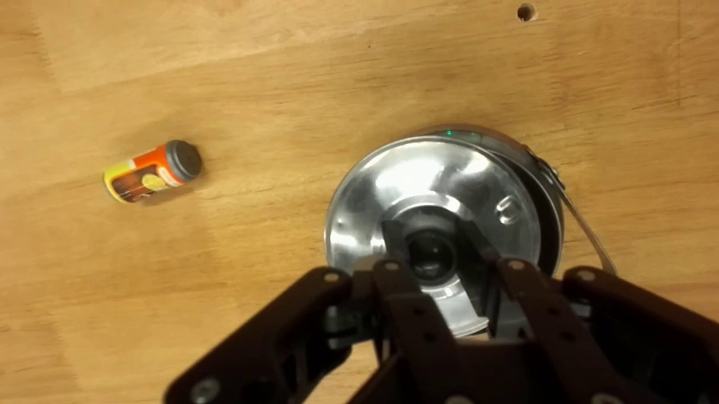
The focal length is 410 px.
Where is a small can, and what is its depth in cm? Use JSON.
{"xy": [163, 169], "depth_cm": 26.0}
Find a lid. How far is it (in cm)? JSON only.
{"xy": [435, 171], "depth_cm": 18.1}
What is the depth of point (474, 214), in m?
0.181
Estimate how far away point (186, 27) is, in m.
0.263
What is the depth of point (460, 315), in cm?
18.7
